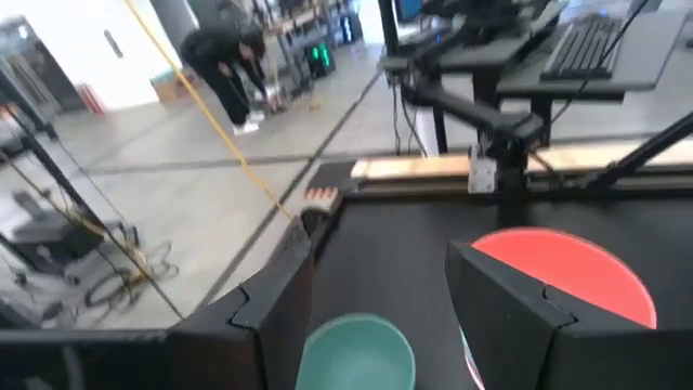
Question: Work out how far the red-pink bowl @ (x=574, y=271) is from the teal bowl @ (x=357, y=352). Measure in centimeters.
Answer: Just about 27.8 centimeters.

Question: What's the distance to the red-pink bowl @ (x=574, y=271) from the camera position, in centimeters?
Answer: About 33.3 centimeters from the camera.

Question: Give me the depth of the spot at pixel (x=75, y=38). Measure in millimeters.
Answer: 4885 millimeters.

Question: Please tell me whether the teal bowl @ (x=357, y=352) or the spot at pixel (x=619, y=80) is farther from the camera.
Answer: I'd go with the spot at pixel (x=619, y=80).

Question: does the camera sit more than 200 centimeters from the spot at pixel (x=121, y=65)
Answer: yes

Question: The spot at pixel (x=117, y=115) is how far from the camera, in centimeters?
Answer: Estimated at 560.4 centimeters.

